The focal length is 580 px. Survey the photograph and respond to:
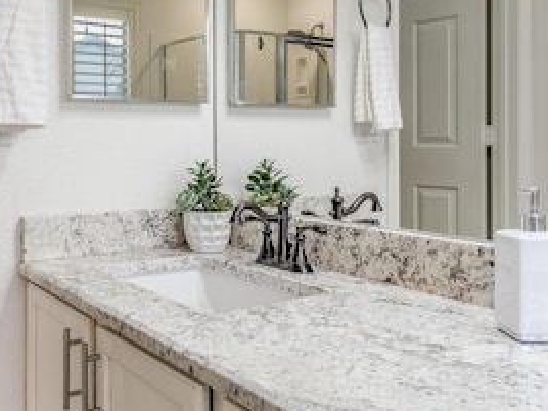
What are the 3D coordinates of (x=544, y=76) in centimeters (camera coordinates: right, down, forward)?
(47, -24, 112)

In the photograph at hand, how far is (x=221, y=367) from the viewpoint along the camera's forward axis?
831 millimetres

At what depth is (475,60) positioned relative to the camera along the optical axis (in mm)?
1240

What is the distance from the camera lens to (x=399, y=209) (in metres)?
1.40

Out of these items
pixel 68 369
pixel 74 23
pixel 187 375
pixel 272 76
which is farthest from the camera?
pixel 272 76

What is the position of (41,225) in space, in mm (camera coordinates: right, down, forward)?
(-595, 53, 1435)

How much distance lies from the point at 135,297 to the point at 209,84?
2.65 ft

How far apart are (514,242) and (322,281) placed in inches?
18.3

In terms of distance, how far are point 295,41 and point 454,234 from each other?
0.71m

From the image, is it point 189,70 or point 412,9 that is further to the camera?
point 189,70

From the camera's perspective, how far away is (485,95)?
1228mm

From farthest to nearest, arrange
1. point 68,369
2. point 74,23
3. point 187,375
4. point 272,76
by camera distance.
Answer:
point 272,76 → point 74,23 → point 68,369 → point 187,375

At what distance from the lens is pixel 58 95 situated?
4.77ft

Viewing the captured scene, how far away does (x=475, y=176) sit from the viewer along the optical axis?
127 cm

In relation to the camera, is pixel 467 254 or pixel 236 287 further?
pixel 236 287

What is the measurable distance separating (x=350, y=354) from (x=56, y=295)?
0.69m

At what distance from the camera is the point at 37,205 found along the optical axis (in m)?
1.44

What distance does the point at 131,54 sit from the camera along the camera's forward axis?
1557 millimetres

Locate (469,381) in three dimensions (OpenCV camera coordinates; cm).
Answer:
(24, 21, 83)

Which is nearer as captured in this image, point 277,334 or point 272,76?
point 277,334

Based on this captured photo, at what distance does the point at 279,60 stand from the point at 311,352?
3.38ft

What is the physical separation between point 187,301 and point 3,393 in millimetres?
514

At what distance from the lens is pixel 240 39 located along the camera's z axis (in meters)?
1.74
